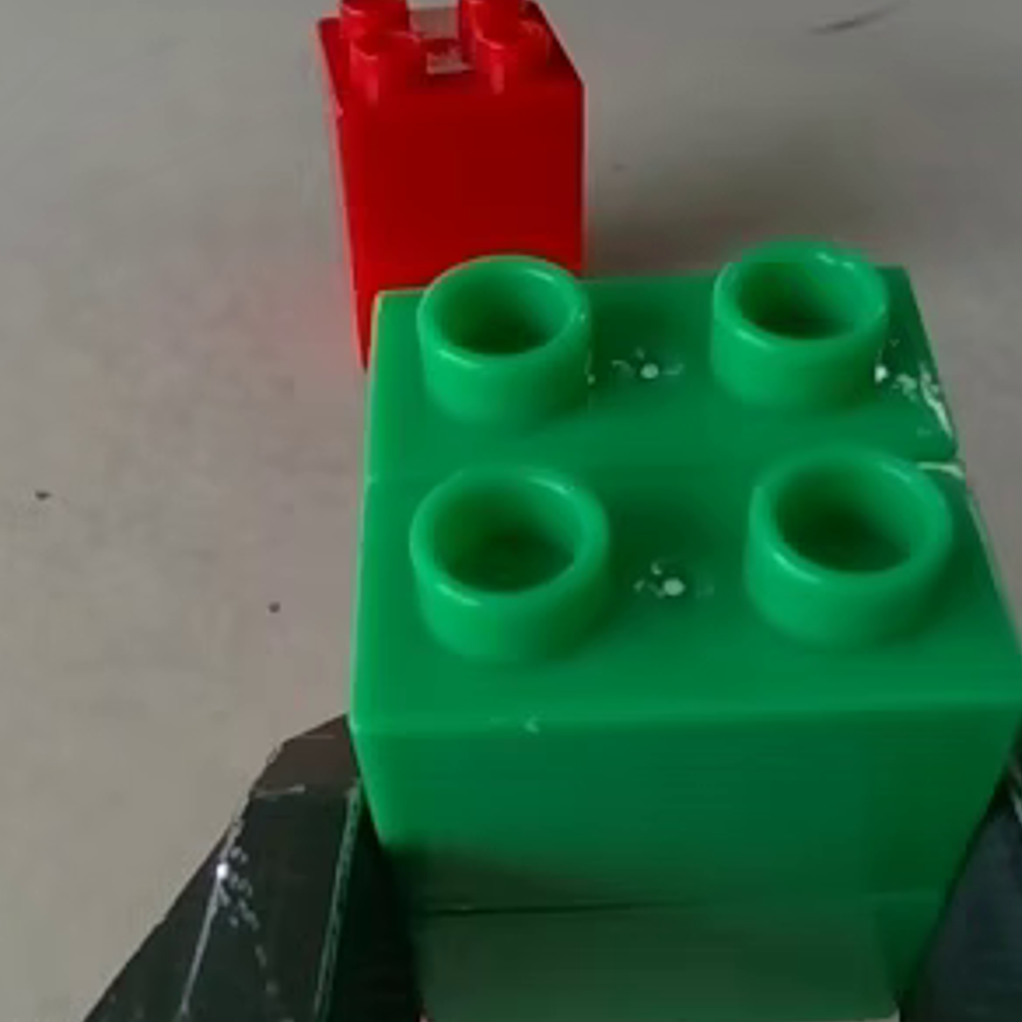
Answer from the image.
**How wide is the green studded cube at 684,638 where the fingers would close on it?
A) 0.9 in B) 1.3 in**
B

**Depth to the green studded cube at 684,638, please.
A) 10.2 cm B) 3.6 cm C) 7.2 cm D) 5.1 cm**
C

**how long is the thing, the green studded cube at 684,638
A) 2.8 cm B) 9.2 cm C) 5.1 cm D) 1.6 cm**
C

